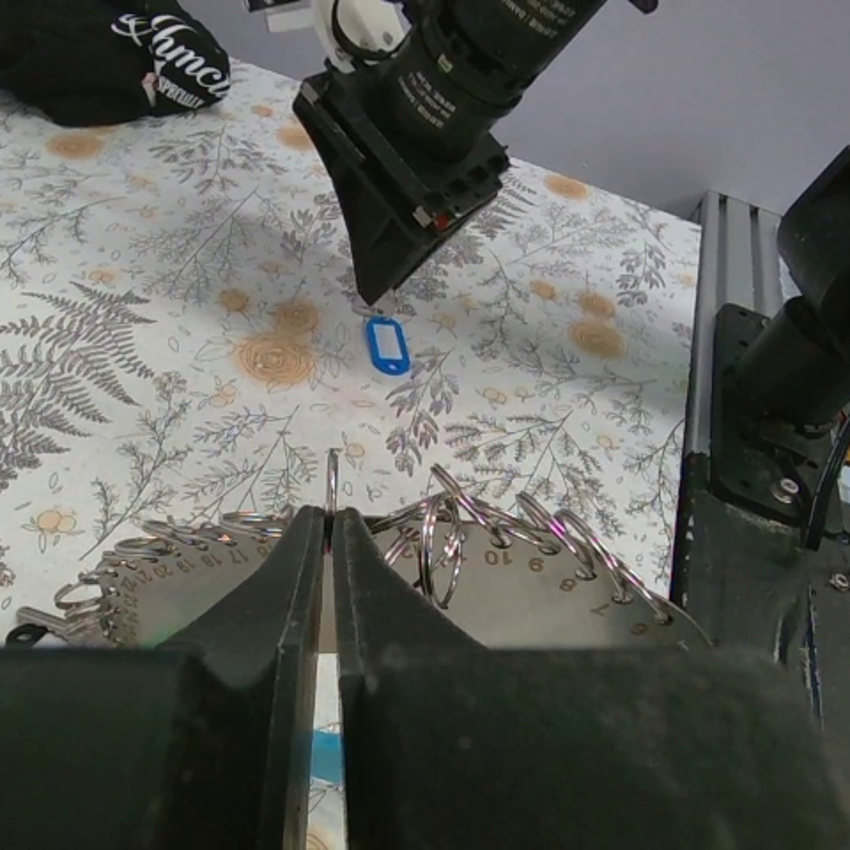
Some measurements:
From the hand's current position, the blue-tagged key at column 383, row 332 is to the right.
In the pointing direction, the distance still to close between the jaws and the blue-tagged key at column 383, row 332 is twenty-four centimetres.
